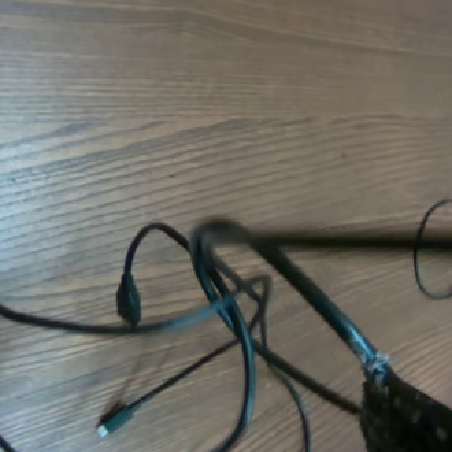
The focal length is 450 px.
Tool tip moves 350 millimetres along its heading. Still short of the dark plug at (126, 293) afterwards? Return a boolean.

false

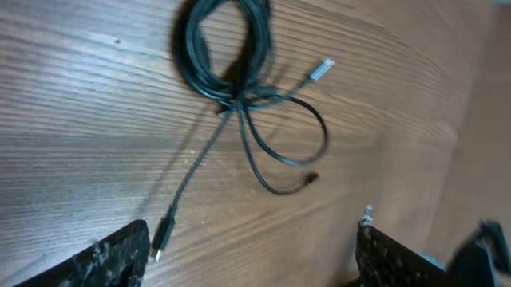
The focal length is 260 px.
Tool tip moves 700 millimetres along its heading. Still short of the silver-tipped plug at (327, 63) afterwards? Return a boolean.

false

